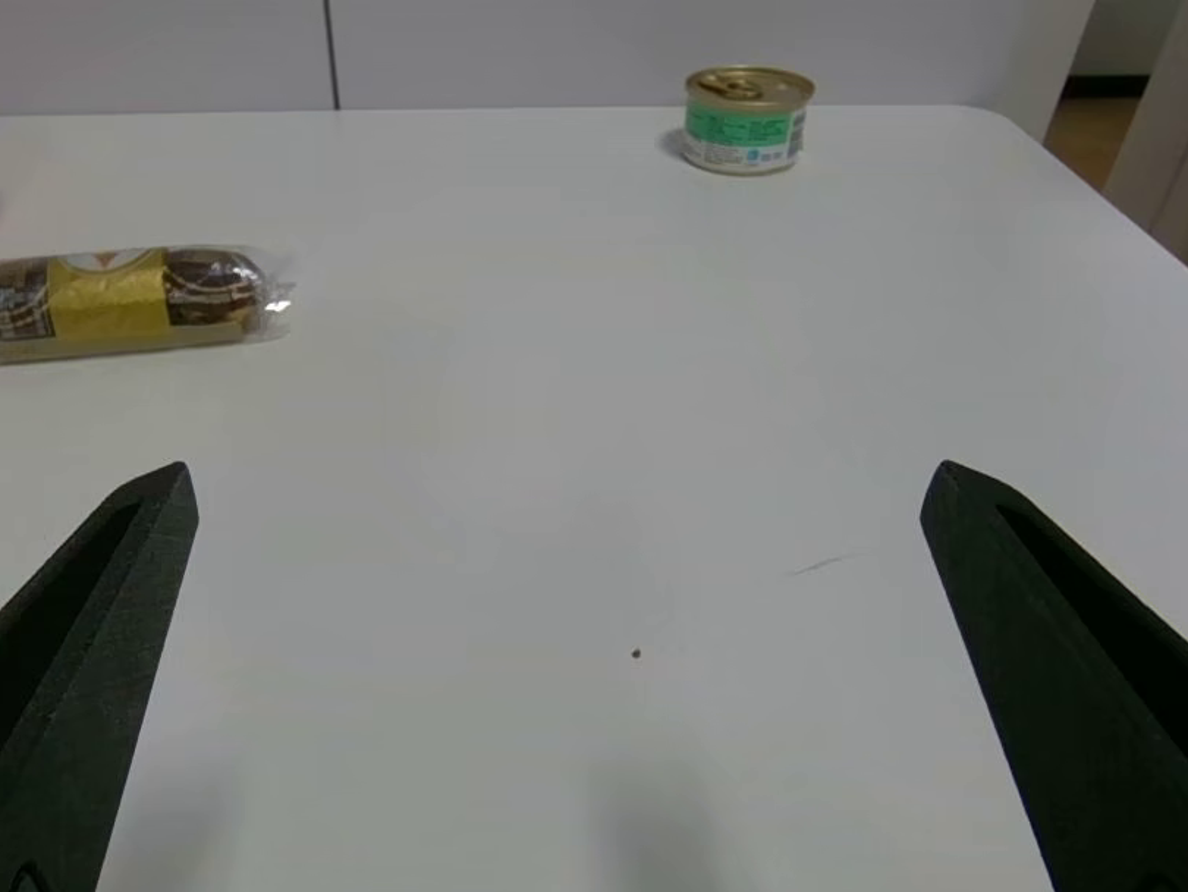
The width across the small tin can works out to 5.8 cm.
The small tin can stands 3.7 cm high.
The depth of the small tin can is 47.4 cm.
